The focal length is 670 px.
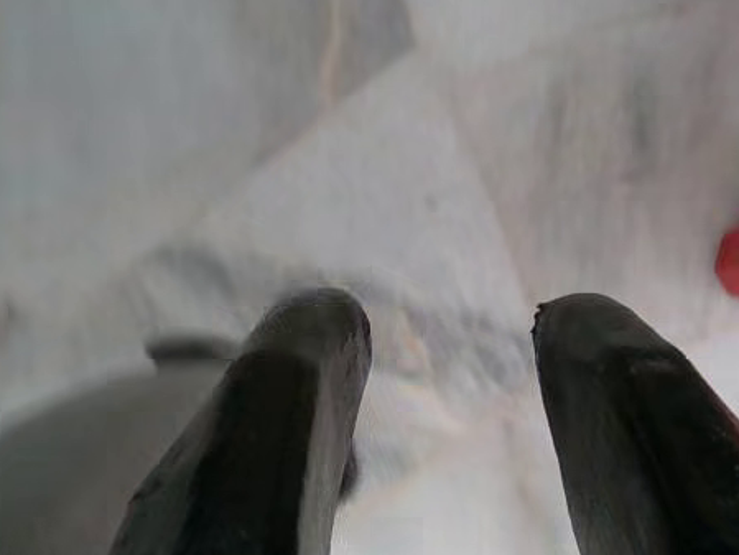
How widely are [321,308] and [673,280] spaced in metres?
0.608

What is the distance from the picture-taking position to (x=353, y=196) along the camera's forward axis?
0.643 m

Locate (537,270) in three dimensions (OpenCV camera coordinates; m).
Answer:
(0.160, -0.006, 0.628)

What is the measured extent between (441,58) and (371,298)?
0.242 meters

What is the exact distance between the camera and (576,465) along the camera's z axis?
7.9cm

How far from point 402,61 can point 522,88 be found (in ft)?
0.391

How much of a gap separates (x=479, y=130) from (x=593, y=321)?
579mm

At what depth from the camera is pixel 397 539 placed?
63.2 cm

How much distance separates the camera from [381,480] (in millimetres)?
634

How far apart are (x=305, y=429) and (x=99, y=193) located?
0.658 meters

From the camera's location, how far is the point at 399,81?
64.3 centimetres

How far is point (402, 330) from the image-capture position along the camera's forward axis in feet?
2.086

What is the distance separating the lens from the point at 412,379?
0.634 meters

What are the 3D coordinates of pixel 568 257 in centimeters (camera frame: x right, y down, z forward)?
(19.0, -1.9, 62.6)

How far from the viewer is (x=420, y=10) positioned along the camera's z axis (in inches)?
25.37

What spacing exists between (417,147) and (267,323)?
0.576 metres

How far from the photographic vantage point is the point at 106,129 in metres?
0.665

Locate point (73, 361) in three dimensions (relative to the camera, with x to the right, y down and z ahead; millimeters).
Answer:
(-284, 81, 663)
